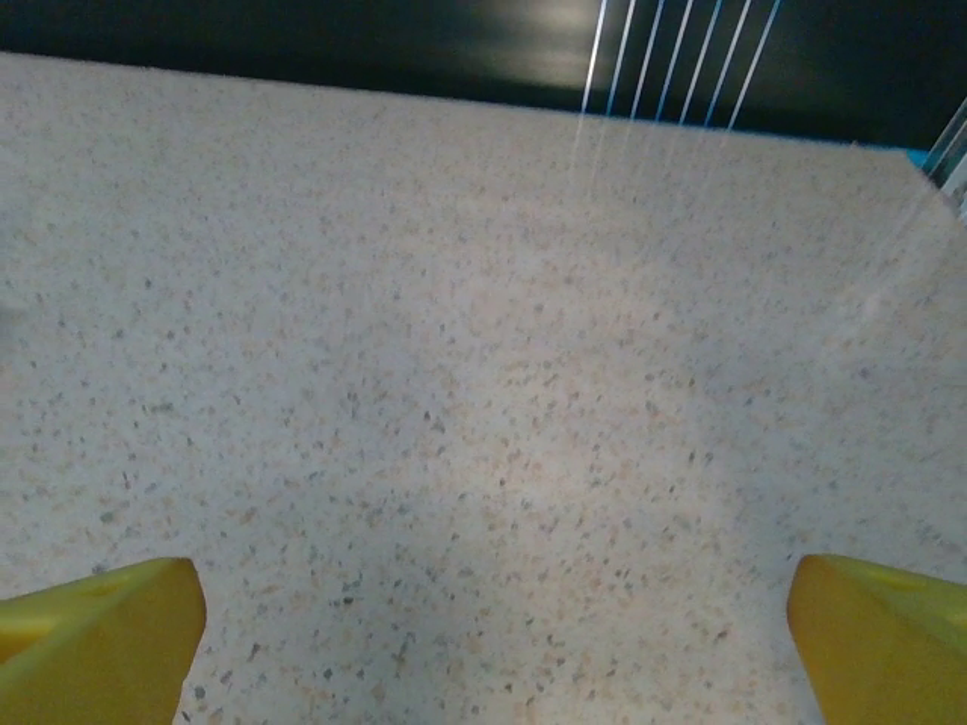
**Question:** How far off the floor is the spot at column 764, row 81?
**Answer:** 33 millimeters.

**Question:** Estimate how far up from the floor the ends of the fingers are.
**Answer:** 90 millimeters.

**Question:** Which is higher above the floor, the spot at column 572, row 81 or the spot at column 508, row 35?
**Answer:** The spot at column 508, row 35.

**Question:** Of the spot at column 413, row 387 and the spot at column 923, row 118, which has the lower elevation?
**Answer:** The spot at column 413, row 387.

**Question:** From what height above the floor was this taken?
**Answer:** 182 millimeters.

